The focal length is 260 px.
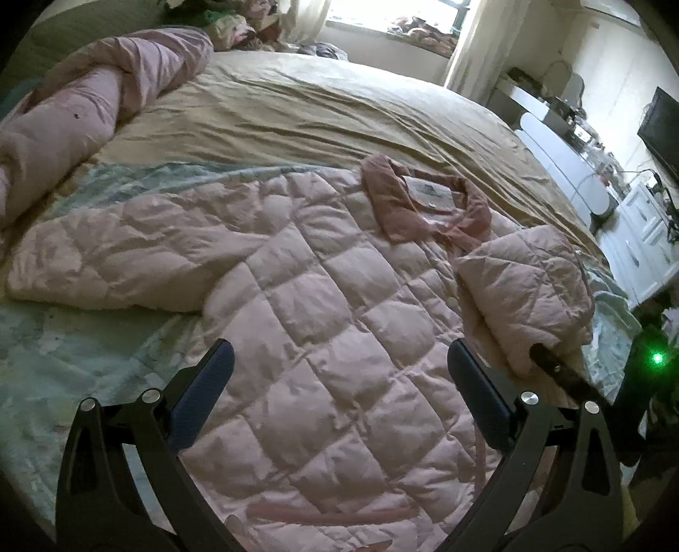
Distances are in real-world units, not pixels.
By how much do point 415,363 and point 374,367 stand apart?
4.2 cm

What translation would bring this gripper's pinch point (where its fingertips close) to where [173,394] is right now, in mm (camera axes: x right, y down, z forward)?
(-55, 6, -63)

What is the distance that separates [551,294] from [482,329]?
0.097 meters

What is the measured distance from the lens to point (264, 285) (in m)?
0.244

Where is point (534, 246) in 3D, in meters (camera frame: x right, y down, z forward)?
(0.254, -0.032, 0.268)

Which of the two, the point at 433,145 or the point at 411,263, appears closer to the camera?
the point at 411,263

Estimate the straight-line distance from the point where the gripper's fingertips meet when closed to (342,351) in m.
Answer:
0.100

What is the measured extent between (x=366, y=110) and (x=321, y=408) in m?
0.693

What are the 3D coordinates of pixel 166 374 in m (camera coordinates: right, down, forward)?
(-0.169, 0.101, 0.199)

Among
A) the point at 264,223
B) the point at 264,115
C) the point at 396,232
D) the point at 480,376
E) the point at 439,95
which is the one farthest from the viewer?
the point at 439,95

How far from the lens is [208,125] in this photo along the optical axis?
1.490ft

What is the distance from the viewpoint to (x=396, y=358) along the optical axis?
0.229 meters

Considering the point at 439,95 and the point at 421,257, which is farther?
the point at 439,95

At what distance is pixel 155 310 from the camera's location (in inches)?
9.01

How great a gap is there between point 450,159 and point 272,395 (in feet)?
1.957

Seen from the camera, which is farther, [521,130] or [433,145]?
[521,130]

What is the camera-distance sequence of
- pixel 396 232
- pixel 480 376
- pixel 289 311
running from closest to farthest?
pixel 480 376 → pixel 289 311 → pixel 396 232

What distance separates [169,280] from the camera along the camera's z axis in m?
0.220

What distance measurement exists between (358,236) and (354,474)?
253 millimetres

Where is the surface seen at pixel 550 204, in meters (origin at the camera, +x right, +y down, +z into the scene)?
(0.632, -0.198, 0.573)

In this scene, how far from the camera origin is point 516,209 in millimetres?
475

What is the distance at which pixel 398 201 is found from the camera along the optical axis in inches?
13.58

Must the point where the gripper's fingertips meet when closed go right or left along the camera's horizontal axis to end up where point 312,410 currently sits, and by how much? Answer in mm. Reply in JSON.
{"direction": "left", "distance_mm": 22}

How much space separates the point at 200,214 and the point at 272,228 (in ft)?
0.305

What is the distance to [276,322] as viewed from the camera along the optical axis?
8.92 inches

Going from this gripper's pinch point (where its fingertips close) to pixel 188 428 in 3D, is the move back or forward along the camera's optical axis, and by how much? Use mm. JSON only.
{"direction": "back", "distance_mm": 66}

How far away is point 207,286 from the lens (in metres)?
0.234
